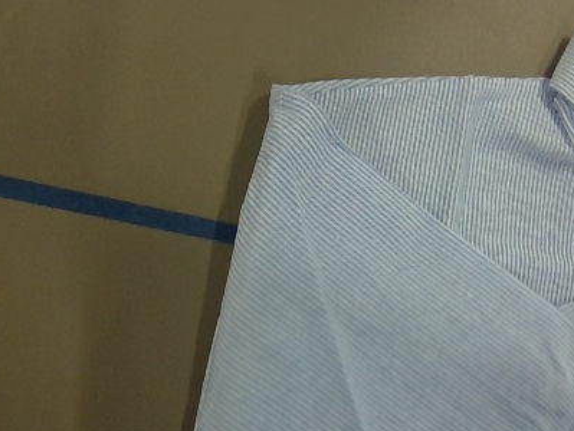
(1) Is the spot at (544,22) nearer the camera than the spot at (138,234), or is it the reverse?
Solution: the spot at (138,234)
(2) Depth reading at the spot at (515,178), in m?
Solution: 0.361 m
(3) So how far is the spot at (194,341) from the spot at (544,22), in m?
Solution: 0.262 m
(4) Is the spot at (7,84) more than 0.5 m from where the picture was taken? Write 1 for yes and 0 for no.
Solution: 0
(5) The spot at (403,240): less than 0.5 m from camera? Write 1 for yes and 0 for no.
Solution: 1
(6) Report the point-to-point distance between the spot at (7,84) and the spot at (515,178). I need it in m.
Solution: 0.263 m
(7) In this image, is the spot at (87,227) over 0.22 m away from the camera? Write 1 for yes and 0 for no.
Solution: 1
